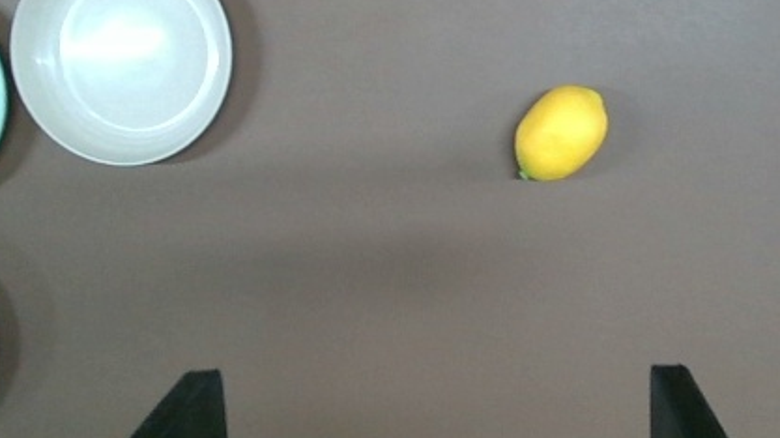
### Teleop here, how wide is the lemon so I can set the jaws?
7.2 cm.

